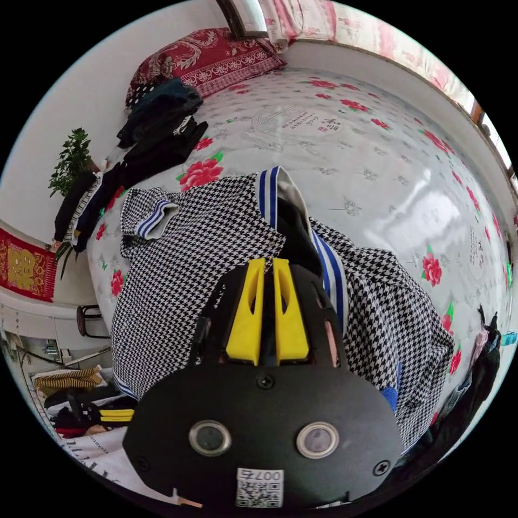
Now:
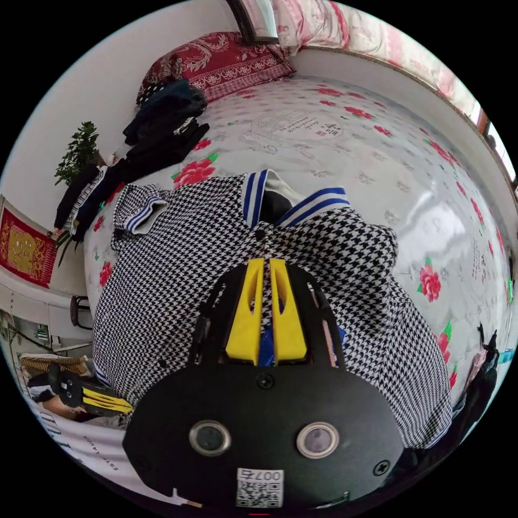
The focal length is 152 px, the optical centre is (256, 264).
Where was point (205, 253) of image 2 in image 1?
[226, 252]
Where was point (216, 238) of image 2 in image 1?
[236, 238]
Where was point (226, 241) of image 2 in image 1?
[247, 239]
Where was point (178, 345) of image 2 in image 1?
hidden
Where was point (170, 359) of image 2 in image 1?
hidden
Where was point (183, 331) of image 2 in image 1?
hidden
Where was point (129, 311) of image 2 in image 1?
[148, 318]
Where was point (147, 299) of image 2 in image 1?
[167, 303]
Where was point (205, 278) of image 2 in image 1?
hidden
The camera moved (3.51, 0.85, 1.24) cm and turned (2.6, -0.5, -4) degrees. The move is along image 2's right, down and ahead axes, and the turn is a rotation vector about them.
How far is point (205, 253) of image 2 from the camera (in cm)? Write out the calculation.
In image 1: (226, 252)
Lens distortion: small
With the camera's turn undone = (226, 252) rotated by (-2.6, 0.5, 4) degrees = (228, 257)
Parallax in x = 228 − 205 = 23 px
Pixels from centre = 228 − 256 = -28 px
Depth = (focal length × move right − pixels from centre × move ahead) / parallax = (152 × 3.51 − (-28) × 1.24) / 23 = (533.52 − (-34.72)) / 23 = 568.24 / 23 = 24.7 cm
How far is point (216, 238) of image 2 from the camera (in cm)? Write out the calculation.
In image 1: (236, 238)
Lens distortion: small
With the camera's turn undone = (236, 238) rotated by (-2.6, 0.5, 4) degrees = (239, 244)
Parallax in x = 239 − 216 = 23 px
Pixels from centre = 239 − 256 = -17 px
Depth = (focal length × move right − pixels from centre × move ahead) / parallax = (152 × 3.51 − (-17) × 1.24) / 23 = (533.52 − (-21.08)) / 23 = 554.6 / 23 = 24.1 cm
